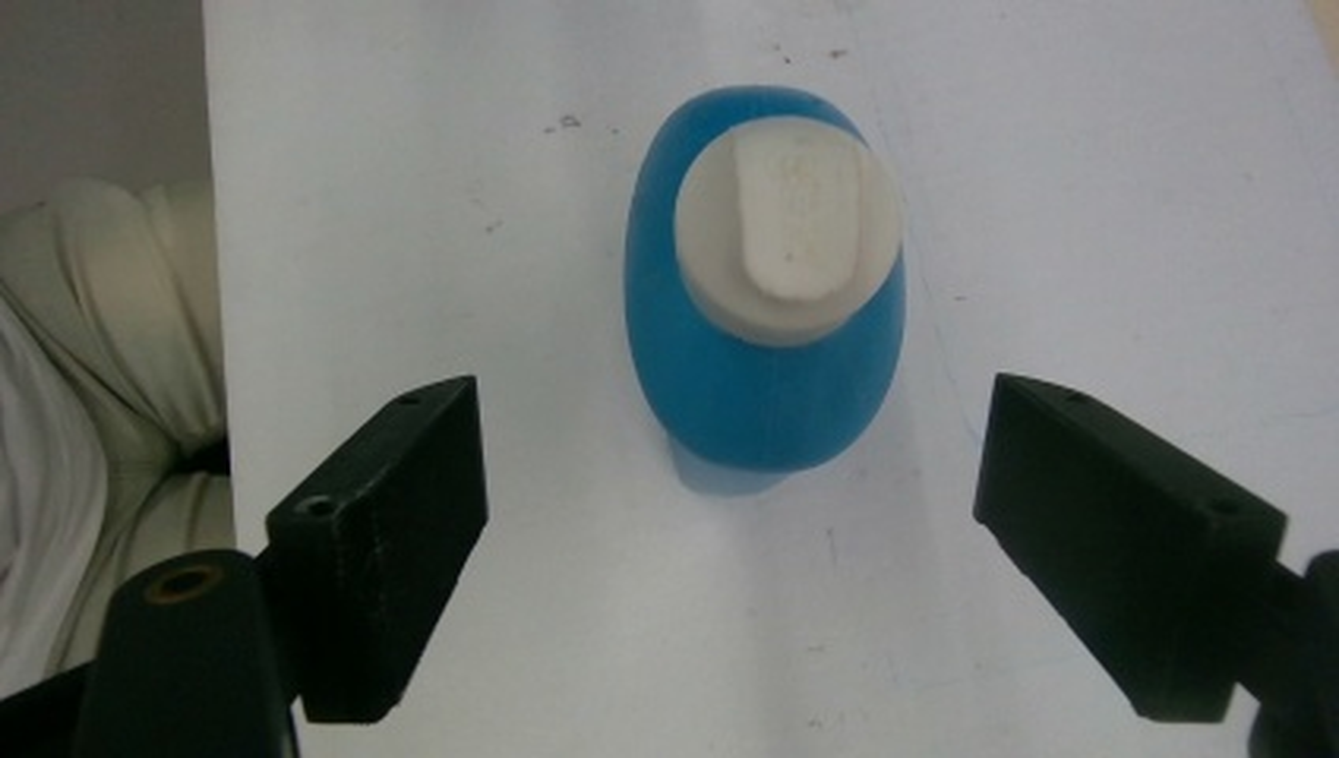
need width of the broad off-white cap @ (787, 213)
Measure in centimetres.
3.2 centimetres
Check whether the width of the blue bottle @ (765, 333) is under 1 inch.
nope
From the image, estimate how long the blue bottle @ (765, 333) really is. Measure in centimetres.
7.5 centimetres
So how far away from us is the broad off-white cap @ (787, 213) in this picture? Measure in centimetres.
9.0 centimetres
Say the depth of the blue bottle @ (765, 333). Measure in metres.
0.099 metres
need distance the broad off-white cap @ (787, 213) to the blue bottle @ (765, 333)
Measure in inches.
0.7 inches
